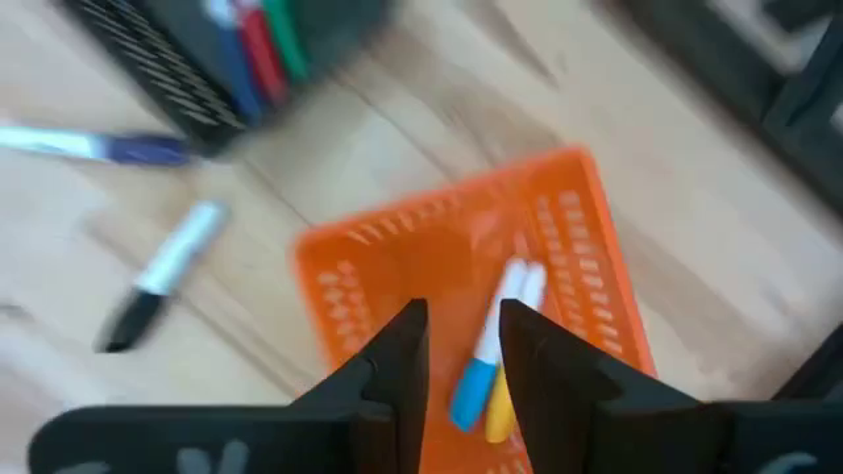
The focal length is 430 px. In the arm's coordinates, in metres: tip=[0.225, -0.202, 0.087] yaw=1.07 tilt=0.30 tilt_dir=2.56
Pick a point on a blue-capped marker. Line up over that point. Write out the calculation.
Blue-capped marker: pixel (486, 358)
Going straight down, the gripper lands at: (440, 263)
Error right in the image ≈ 0.021 m
Error up in the image ≈ -0.045 m
Image right, in the arm's axes = (cos(yaw), sin(yaw)) = (cos(1.07), sin(1.07)) = (0.480, 0.877)
Image up, in the arm's axes = (-sin(yaw), cos(yaw)) = (-0.877, 0.480)
Move = error right × image right + error up × image up = 0.021 × (0.480, 0.877) + (-0.045) × (-0.877, 0.480) = (0.050, -0.003) m
New position = tip + move = (0.225, -0.202) + (0.050, -0.003) = (0.275, -0.205) m
Distance to move = √(0.050² + (-0.003)²) = 0.050 m
Lined up before the move (within 0.02 m)? 0.050 ≥ 0.02, so no
